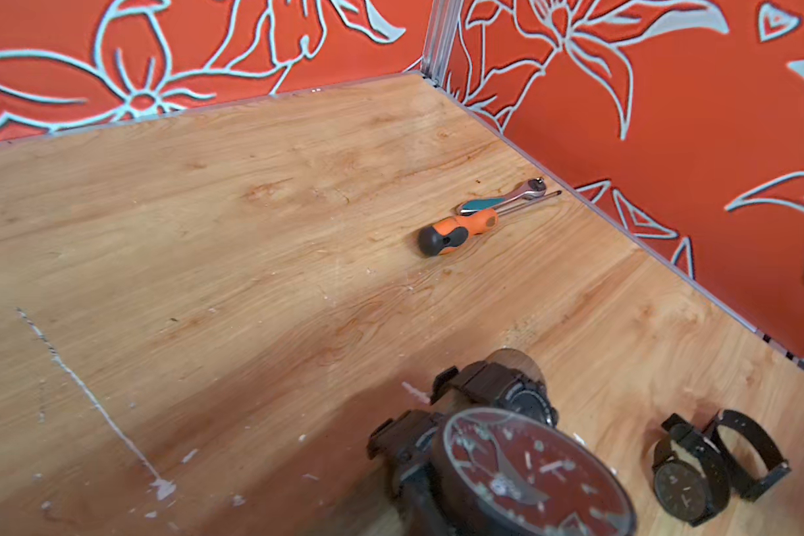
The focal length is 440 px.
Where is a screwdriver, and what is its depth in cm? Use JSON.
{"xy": [452, 230], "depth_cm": 45.4}
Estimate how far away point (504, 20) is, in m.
0.709
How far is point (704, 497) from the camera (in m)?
0.325
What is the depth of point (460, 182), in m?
0.573
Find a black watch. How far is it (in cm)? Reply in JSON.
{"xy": [693, 493], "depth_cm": 33.2}
